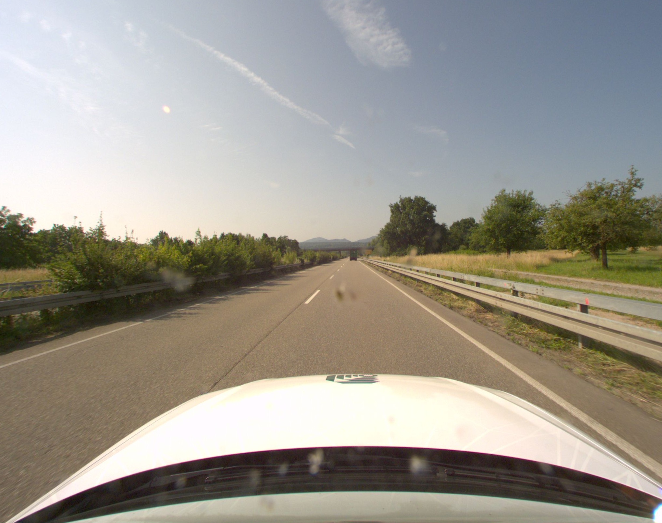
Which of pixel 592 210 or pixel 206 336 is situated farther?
pixel 592 210

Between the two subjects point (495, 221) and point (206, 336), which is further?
point (495, 221)

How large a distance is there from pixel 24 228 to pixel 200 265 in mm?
46836

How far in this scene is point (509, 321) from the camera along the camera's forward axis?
21.5 feet

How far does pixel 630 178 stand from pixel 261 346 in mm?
20962

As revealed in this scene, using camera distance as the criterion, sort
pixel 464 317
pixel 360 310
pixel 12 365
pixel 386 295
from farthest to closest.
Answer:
pixel 386 295
pixel 360 310
pixel 464 317
pixel 12 365

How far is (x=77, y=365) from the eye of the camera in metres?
4.95

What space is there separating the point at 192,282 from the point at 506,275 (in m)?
15.2

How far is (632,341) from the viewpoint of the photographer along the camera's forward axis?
3.43 metres

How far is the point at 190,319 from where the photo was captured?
8.42 metres

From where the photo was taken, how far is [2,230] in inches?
1689

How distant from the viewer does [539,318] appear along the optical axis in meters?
5.13

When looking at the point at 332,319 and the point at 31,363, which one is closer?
the point at 31,363

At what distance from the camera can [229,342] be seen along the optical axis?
602cm

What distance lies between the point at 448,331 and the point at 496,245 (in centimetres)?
2748

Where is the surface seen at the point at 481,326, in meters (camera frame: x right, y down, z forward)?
(3.23, 1.38, 6.59)

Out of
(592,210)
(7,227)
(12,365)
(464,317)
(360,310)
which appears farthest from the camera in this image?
(7,227)

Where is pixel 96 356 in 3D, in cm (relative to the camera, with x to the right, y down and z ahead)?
(-376, 152, 535)

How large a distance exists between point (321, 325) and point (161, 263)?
25.7ft

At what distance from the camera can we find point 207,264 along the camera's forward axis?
46.9 ft

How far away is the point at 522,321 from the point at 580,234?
15.7m

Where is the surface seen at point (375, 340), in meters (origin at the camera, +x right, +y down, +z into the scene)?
(0.83, 1.42, 5.78)

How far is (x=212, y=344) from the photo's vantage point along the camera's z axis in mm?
5918
